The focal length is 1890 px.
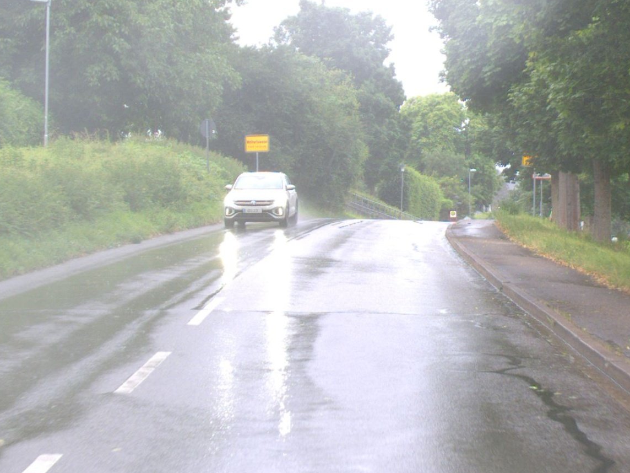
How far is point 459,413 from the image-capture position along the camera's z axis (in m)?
12.2

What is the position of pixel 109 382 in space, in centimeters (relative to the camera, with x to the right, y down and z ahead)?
(-149, 105, 1374)

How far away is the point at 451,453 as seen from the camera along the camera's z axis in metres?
10.5

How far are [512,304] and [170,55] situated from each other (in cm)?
5034

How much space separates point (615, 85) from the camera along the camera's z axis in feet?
89.5

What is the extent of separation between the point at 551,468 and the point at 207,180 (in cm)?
4745

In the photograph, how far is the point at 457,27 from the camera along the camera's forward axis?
52.6m

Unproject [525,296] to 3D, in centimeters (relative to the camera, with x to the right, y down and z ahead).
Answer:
(274, 77, 2445)

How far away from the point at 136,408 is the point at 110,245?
2408 cm

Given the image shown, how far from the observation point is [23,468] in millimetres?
9833

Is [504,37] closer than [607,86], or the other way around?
[607,86]

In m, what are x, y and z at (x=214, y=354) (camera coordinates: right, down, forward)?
(-0.86, 1.01, 16.27)

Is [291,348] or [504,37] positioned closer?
[504,37]

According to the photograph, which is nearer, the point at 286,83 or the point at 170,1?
the point at 170,1

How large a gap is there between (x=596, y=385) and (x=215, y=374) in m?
2.93

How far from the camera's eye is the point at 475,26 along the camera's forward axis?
141 feet

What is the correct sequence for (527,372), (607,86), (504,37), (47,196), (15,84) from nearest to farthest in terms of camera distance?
(527,372), (607,86), (47,196), (504,37), (15,84)

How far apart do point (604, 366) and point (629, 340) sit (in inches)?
49.5

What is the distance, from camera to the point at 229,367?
15.0m

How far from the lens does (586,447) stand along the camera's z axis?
10898mm

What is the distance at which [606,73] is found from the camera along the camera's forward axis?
2765 cm

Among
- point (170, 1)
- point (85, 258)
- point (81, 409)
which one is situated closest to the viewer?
point (81, 409)

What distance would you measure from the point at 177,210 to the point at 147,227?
6381mm
